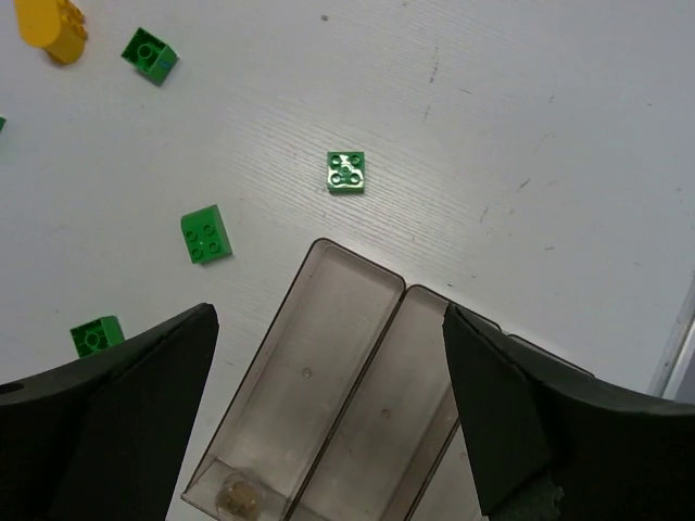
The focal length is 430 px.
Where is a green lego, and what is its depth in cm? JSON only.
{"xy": [206, 238], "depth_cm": 36.8}
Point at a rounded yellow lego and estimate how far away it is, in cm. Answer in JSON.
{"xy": [51, 27], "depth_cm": 36.6}
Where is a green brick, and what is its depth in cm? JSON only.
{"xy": [100, 333], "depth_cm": 37.3}
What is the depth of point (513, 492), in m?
0.089
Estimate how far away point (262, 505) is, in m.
0.352
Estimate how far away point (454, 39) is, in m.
0.377
